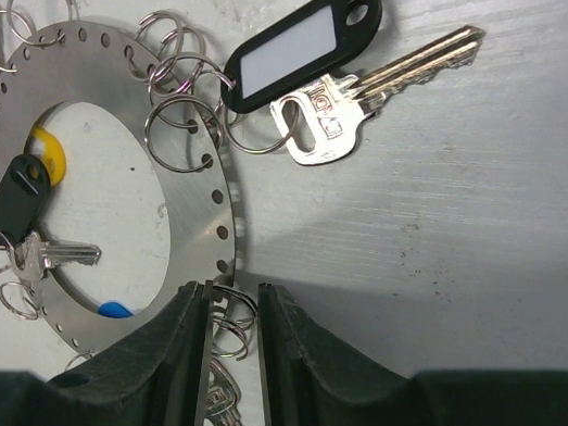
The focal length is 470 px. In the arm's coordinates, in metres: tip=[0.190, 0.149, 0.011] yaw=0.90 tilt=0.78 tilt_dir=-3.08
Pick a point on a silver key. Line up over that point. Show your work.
Silver key: at (227, 409)
Where the gripper would land: (247, 282)
Gap right in the picture ≈ -0.008 m
Gap up in the picture ≈ -0.052 m
Picture right, in the arm's axes = (cos(yaw), sin(yaw)) = (cos(0.90), sin(0.90)) = (0.622, 0.783)
Picture up, in the arm's axes = (-sin(yaw), cos(yaw)) = (-0.783, 0.622)
Move = gap right · picture right + gap up · picture up = -0.008 · (0.622, 0.783) + (-0.052) · (-0.783, 0.622) = (0.036, -0.039) m
Target = tip + move = (0.190, 0.149) + (0.036, -0.039) = (0.226, 0.110) m
Distance to move = √(0.036² + (-0.039)²) = 0.053 m
Already lined up (within 0.02 m)? 0.053 ≥ 0.02, so no
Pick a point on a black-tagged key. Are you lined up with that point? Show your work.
Black-tagged key: at (310, 49)
Where the gripper would land: (247, 282)
Gap right in the picture ≈ 0.022 m
Gap up in the picture ≈ 0.071 m
Picture right, in the arm's axes = (cos(yaw), sin(yaw)) = (cos(0.90), sin(0.90)) = (0.622, 0.783)
Picture up, in the arm's axes = (-sin(yaw), cos(yaw)) = (-0.783, 0.622)
Move = gap right · picture right + gap up · picture up = 0.022 · (0.622, 0.783) + 0.071 · (-0.783, 0.622) = (-0.042, 0.061) m
Target = tip + move = (0.190, 0.149) + (-0.042, 0.061) = (0.148, 0.210) m
Distance to move = √((-0.042)² + 0.061²) = 0.074 m
Lined up (within 0.02 m)? 0.074 ≥ 0.02, so no
